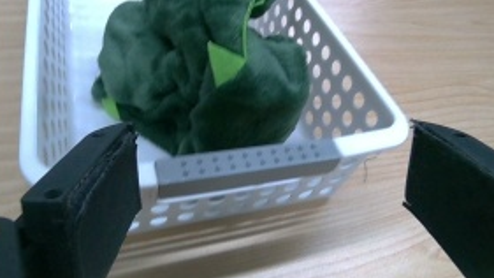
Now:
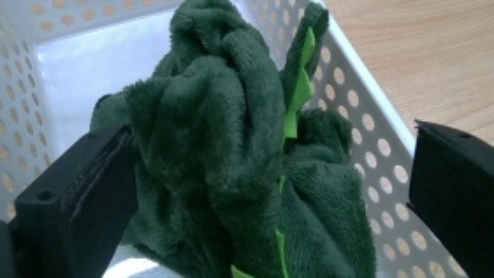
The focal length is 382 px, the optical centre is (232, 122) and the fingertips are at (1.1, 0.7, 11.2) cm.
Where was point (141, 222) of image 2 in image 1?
[137, 77]
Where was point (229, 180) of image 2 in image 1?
out of view
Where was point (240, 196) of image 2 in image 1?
out of view
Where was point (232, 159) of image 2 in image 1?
out of view
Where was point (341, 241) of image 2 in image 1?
[286, 69]
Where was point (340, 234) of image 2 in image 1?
[286, 66]
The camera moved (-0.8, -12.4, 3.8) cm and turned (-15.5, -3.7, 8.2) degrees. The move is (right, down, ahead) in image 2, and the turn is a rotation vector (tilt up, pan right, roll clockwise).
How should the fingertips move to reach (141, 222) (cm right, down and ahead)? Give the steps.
Match in image 1: (137, 77)
Lens distortion: small
Without the rotation = (137, 77) rotated by (15.5, 3.7, -8.2) degrees = (144, -19)
Shift in y = -19 - 222 = -241 px
Pixels from centre = -19 - 122 = -141 px
Depth = (focal length * move down - pixels from centre * move ahead) / shift = (382 * (-12.4) - (-141) * 3.8) / (-241) = (-4736.8 - (-535.8)) / (-241) = -4201 / (-241) = 17.4 cm
Right of the camera = (x - centre x) * depth / focal length = (141 - 232) * 17.4 / 382 = -4.1 cm
Down from the camera = (y - centre y) * depth / focal length = (222 - 122) * 17.4 / 382 = 4.6 cm
Offset = (right, down, depth) - fingertips = (-4.1, 4.6, 17.4) - (1.1, 0.7, 11.2) = (-5.2, 3.9, 6.2) cm
Between the fingers? no
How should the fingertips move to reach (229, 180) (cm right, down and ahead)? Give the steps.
Match in image 1: out of view, so can't triangulate
Depth by eye ~ 12.0 cm
Right of the camera = (x - centre x) * depth / focal length = (229 - 232) * 12.0 / 382 = -0.1 cm
Down from the camera = (y - centre y) * depth / focal length = (180 - 122) * 12.0 / 382 = 1.8 cm
Offset = (right, down, depth) - fingertips = (-0.1, 1.8, 12.0) - (1.1, 0.7, 11.2) = (-1.2, 1.1, 0.8) cm
Between the fingers? maybe
